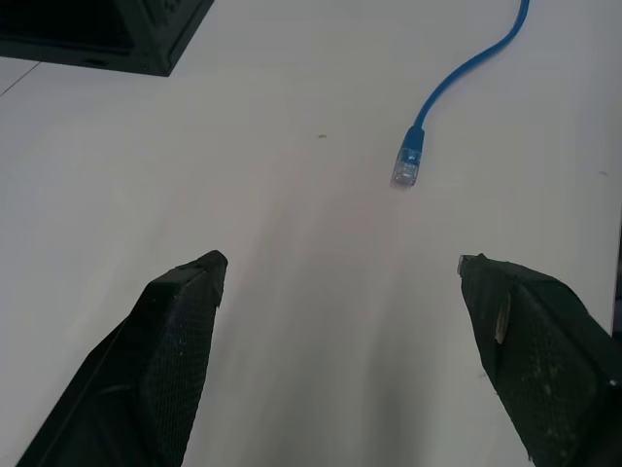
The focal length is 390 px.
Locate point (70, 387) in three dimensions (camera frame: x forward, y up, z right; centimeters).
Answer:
(5.8, -2.3, -3.7)

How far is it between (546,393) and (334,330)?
0.109 metres

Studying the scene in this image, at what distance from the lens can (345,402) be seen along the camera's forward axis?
0.155 m

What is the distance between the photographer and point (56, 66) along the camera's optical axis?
0.895ft

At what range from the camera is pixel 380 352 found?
163mm

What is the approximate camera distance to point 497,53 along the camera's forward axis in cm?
24.8

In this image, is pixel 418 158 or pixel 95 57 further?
pixel 95 57

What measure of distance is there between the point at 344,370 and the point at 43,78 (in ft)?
0.935

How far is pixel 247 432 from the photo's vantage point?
0.147m

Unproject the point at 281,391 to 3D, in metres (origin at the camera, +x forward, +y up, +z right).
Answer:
(0.156, -0.064, -0.012)

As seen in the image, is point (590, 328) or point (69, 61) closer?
point (590, 328)

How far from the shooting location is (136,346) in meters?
0.062

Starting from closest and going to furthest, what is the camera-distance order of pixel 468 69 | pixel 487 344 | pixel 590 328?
pixel 590 328
pixel 487 344
pixel 468 69

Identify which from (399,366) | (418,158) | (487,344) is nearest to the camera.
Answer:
(487,344)

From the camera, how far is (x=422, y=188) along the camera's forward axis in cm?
20.4

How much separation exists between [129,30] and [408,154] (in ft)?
0.621

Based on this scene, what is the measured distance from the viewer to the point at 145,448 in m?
0.062

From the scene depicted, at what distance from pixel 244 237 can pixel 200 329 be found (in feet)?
0.367

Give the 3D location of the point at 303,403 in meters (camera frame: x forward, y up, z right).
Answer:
(0.154, -0.068, -0.003)

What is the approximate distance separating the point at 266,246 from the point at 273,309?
33 mm

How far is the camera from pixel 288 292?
17.8 cm

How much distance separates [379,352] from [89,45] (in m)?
0.269
